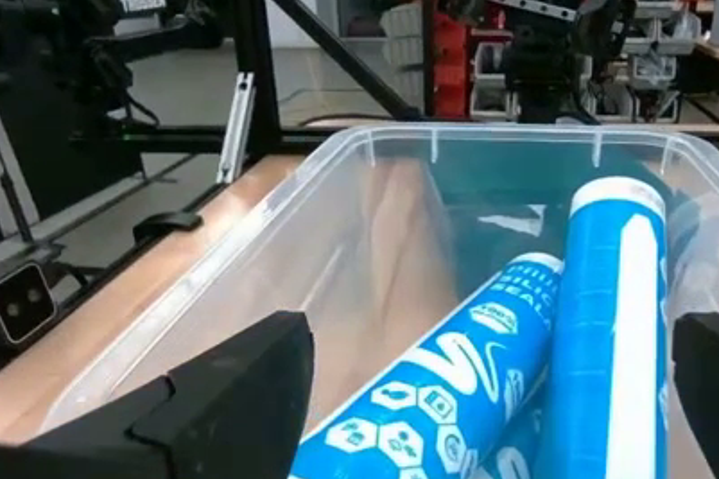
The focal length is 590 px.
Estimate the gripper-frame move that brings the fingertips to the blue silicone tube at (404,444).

19 millimeters to the left, then 58 millimeters down, then 35 millimeters forward.

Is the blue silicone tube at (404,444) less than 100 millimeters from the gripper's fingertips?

Yes.

